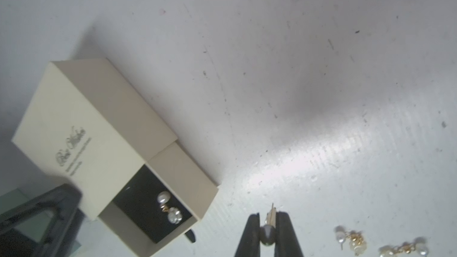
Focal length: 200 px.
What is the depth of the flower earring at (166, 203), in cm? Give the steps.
True size ≈ 2.9 cm
Edges: (160, 192), (178, 222)
Size in the image = √((178 − 160)² + (222 − 192)²) = 35 px
Depth = focal length × true size ÷ size in the image = 200 × 2.9 ÷ 35 = 16.6 cm
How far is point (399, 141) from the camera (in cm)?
12.1
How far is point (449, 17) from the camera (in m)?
0.10
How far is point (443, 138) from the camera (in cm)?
11.5
